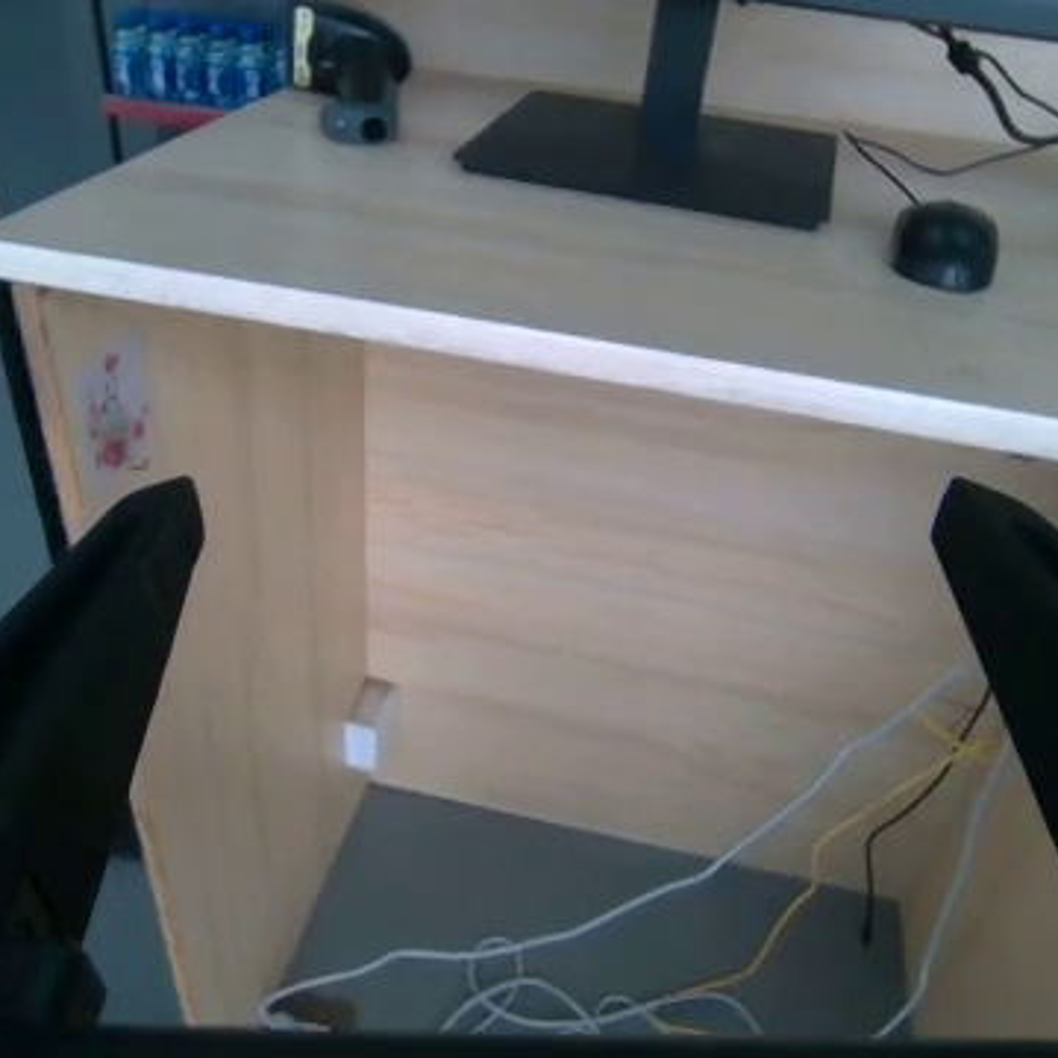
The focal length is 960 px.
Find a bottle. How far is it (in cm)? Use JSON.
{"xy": [189, 69], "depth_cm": 180.1}
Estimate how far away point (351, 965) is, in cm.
116.7
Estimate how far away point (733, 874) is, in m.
1.26
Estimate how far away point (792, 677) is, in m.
1.12
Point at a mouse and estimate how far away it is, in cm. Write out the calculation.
Location: (947, 236)
Opposite edges: (895, 235), (996, 255)
Size in the image = √((996 − 895)² + (255 − 235)²) = 103 px
True size ≈ 5.3 cm
Distance from the camera = focal length × true size ÷ size in the image = 960 × 5.3 ÷ 103 = 49.4 cm
